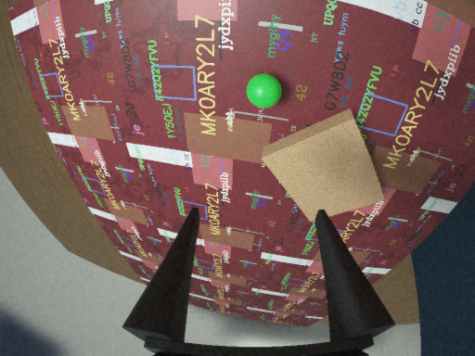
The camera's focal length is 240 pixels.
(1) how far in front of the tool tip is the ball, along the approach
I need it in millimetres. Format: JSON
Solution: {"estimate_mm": 160}
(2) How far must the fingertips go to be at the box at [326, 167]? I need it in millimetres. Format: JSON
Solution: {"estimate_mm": 211}
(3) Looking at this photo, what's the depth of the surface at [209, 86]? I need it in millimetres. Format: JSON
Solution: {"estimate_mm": 310}
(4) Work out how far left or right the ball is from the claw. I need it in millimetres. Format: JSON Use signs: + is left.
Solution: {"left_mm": -11}
